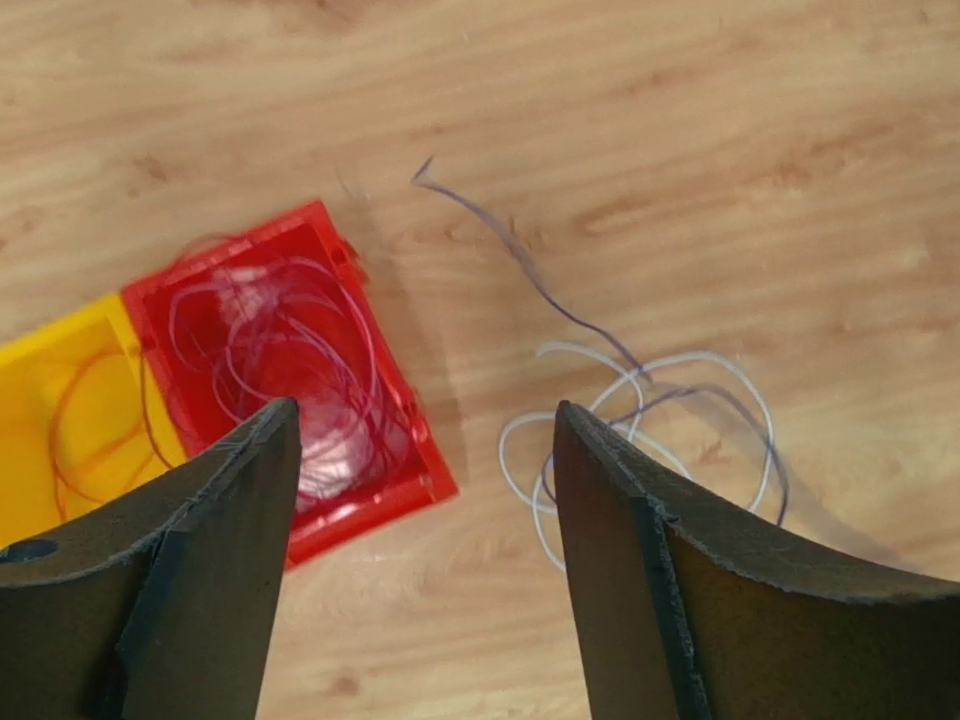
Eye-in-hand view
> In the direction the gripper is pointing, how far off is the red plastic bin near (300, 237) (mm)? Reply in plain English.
Projected onto the approach axis, the distance from the fingertips to the red plastic bin near (300, 237) comes to 204 millimetres.
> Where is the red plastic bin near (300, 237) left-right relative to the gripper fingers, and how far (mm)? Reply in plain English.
The left/right displacement of the red plastic bin near (300, 237) relative to the tool tip is 71 millimetres to the left.
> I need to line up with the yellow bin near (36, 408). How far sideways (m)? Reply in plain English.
The lateral offset of the yellow bin near (36, 408) from the gripper fingertips is 0.252 metres to the left.
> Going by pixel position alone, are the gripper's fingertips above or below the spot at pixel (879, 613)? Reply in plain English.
The gripper's fingertips appear above the spot at pixel (879, 613) in the picture.
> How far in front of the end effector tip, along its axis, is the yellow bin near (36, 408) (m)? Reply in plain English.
The approach-axis offset between the TCP and the yellow bin near (36, 408) is 0.169 metres.
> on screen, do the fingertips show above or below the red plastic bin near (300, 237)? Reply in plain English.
In the frame, the fingertips are below the red plastic bin near (300, 237).
